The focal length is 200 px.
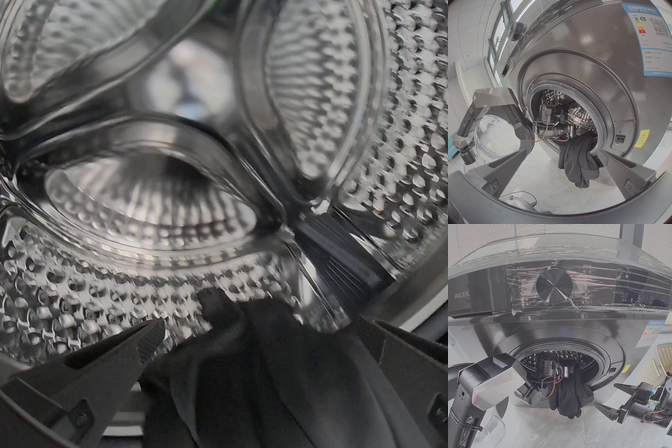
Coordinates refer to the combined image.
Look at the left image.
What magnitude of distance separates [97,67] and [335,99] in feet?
0.974

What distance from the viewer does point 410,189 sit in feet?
0.548

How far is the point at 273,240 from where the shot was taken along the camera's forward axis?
317 millimetres

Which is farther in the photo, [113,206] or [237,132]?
[113,206]

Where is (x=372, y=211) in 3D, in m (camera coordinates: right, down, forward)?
(0.190, -0.015, 0.220)

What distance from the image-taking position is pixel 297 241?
29.0 centimetres

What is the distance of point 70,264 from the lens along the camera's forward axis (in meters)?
0.217

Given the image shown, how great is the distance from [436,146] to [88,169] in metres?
0.383

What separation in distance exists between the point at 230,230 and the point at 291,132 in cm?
16.6

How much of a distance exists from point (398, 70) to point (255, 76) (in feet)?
0.580

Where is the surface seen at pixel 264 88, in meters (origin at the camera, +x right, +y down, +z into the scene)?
(0.036, -0.136, 0.177)

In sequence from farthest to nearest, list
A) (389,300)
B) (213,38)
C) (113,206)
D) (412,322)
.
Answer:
(113,206) → (213,38) → (389,300) → (412,322)

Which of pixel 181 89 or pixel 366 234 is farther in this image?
pixel 366 234

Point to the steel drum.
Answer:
(195, 114)

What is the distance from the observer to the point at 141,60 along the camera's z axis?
0.454 ft

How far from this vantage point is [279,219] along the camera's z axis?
0.991 ft

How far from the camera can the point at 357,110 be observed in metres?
0.227

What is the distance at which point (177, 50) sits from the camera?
138mm
